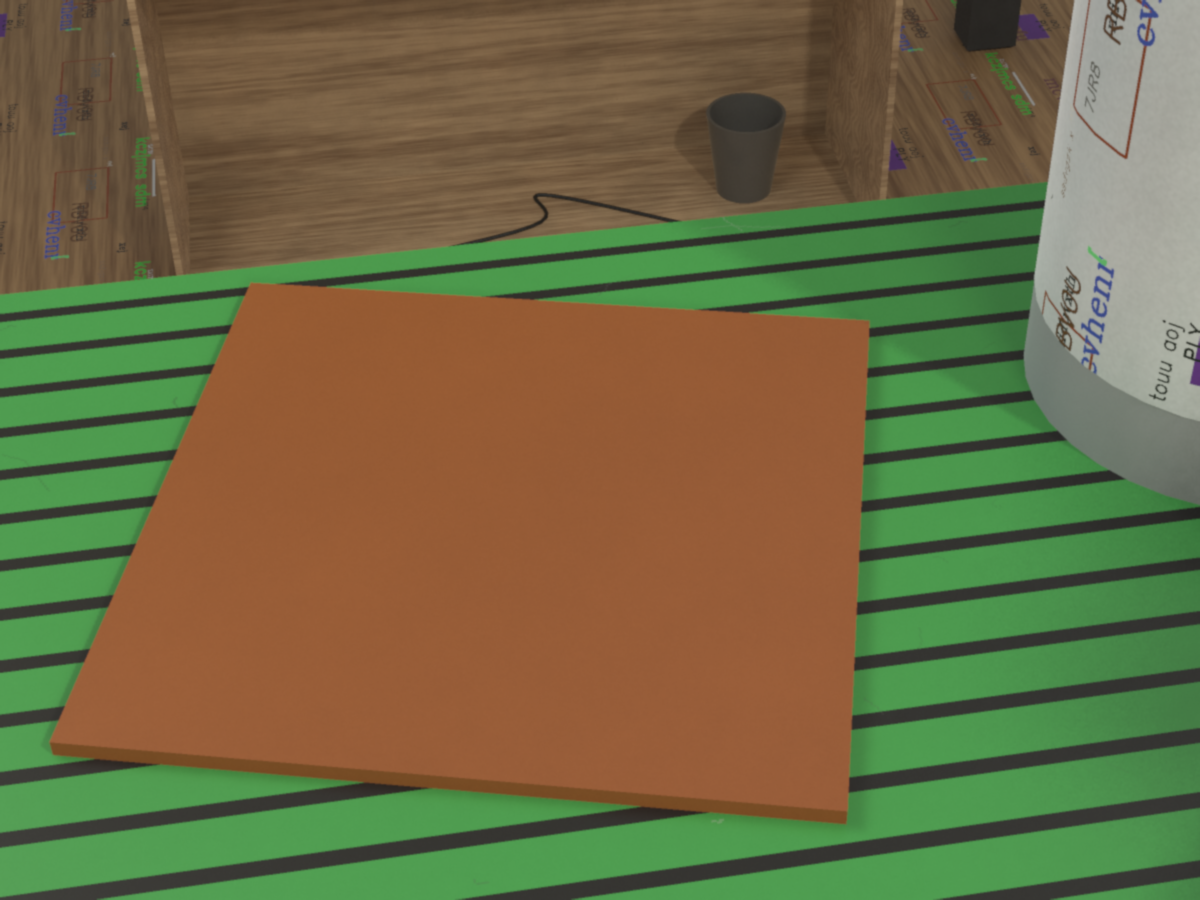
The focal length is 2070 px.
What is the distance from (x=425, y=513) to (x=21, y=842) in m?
0.074

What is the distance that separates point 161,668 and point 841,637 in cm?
9.1

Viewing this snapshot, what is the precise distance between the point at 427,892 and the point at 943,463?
0.107 meters

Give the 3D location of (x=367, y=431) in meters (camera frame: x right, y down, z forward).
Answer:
(-0.035, -0.003, 0.314)

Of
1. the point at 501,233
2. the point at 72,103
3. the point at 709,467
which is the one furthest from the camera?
the point at 72,103

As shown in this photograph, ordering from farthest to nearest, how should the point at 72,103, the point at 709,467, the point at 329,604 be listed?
the point at 72,103 → the point at 709,467 → the point at 329,604

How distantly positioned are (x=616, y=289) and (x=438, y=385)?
4.0 cm

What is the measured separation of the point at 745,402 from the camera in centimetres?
31.8

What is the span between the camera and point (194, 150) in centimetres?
188.4

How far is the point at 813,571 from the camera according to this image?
0.289 metres

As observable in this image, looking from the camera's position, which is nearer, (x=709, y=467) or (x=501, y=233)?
(x=709, y=467)

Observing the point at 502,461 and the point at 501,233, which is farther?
the point at 501,233

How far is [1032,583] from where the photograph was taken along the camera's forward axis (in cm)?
29.0

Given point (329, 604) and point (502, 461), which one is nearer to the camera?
point (329, 604)

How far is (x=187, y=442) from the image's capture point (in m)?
0.313

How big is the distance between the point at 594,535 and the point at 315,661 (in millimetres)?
45

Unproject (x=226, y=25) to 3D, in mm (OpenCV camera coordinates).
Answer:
(-327, -372, 1810)

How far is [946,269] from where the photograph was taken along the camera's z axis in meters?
0.349

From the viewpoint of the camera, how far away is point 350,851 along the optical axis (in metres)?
0.256

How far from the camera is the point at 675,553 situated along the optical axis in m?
0.292

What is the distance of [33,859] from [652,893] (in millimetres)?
77

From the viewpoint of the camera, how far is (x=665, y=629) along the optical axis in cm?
28.1

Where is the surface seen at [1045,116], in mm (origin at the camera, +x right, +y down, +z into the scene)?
(433, -324, 2010)
